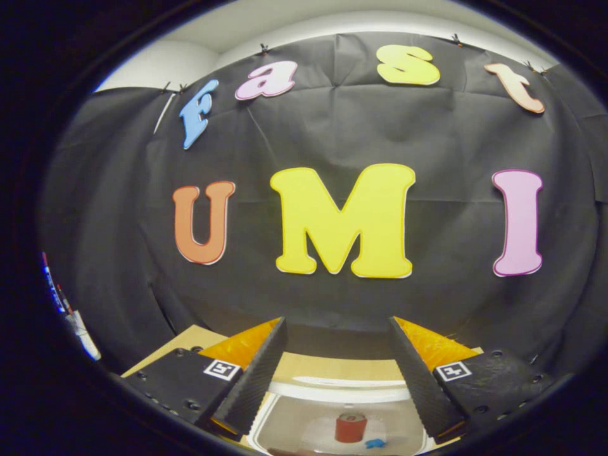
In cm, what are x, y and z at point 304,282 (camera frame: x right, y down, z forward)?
(-0.3, 16.3, 51.7)

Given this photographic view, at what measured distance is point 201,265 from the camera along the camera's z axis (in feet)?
2.064

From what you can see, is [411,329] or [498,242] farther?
[498,242]

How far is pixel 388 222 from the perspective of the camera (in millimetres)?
418

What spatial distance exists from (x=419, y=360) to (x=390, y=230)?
38.3cm

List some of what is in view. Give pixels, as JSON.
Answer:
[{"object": "red pop can", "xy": [350, 427]}]

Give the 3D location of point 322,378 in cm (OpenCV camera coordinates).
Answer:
(2.4, 50.3, 43.8)

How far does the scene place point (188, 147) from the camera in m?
0.634

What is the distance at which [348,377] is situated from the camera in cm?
42.4

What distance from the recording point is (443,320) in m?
0.377

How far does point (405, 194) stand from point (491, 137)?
1.034 feet

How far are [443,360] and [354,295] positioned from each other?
42.9cm

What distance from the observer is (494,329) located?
12.20 inches

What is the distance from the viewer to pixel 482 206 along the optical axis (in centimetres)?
32.1

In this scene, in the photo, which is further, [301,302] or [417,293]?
[301,302]

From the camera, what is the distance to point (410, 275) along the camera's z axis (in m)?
0.414

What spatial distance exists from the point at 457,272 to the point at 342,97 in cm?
59.1

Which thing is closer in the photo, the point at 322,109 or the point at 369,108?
the point at 369,108
